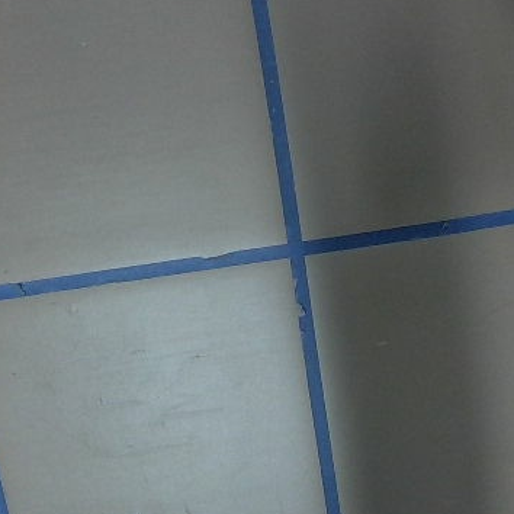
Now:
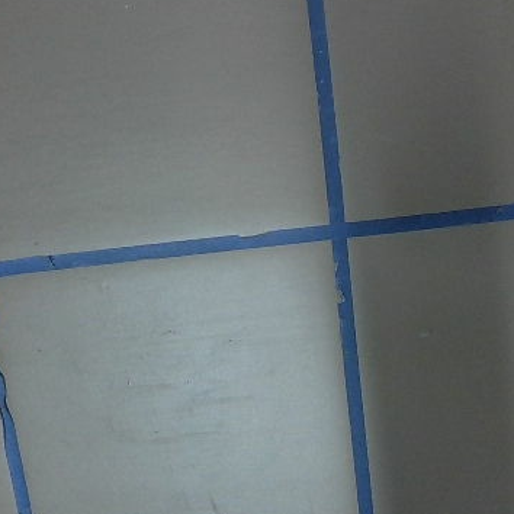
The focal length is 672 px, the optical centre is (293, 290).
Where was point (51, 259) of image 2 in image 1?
[21, 286]
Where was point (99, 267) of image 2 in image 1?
[68, 292]
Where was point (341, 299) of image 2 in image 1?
[302, 313]
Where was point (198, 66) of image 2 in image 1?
[155, 98]
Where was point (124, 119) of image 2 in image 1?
[86, 150]
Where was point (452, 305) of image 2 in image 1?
[405, 315]
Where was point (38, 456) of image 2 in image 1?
[16, 475]
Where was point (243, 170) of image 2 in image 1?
[202, 195]
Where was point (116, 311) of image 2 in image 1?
[87, 333]
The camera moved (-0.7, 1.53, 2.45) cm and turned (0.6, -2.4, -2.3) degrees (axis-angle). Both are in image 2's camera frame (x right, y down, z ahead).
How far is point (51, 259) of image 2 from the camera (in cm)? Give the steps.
Match in image 1: (21, 286)
Lens distortion: small
Without the rotation = (21, 286) rotated by (-0.6, 2.4, 2.3) degrees = (53, 283)
Shift in y = 283 - 259 = 24 px
Pixels from centre = 283 - 290 = -7 px
Depth = (focal length × move down - pixels from centre × move ahead) / shift = (672 × 1.53 - (-7) × 2.45) / 24 = (1028.16 - (-17.15)) / 24 = 1045.31 / 24 = 43.6 cm
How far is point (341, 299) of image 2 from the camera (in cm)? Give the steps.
Match in image 1: (302, 313)
Lens distortion: small
Without the rotation = (302, 313) rotated by (-0.6, 2.4, 2.3) degrees = (329, 321)
Shift in y = 321 - 299 = 22 px
Pixels from centre = 321 - 290 = 31 px
Depth = (focal length × move down - pixels from centre × move ahead) / shift = (672 × 1.53 - 31 × 2.45) / 22 = (1028.16 - 75.95) / 22 = 952.21 / 22 = 43.3 cm
